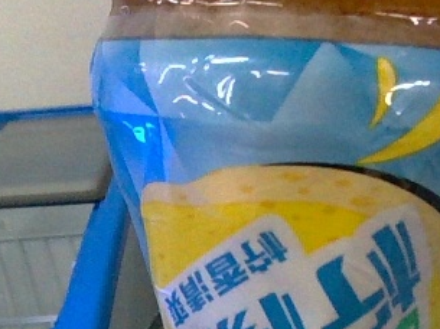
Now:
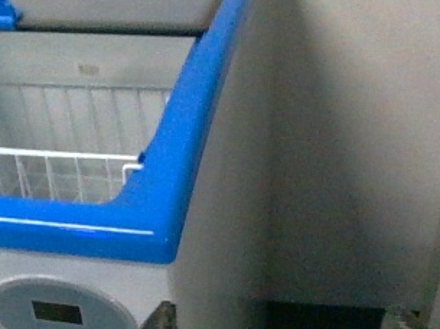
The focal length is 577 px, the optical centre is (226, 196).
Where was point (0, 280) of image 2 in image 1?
out of view
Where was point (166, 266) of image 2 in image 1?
out of view
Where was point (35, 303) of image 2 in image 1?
out of view
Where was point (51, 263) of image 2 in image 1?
out of view
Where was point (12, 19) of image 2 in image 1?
out of view
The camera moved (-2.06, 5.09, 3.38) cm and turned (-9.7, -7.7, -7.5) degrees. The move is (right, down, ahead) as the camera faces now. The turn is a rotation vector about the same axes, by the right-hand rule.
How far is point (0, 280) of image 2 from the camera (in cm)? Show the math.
Same point in image 1: out of view, so can't triangulate
Estimated depth ≈ 41.4 cm
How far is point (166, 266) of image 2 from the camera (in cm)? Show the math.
Same point in image 1: out of view, so can't triangulate
Estimated depth ≈ 37.7 cm
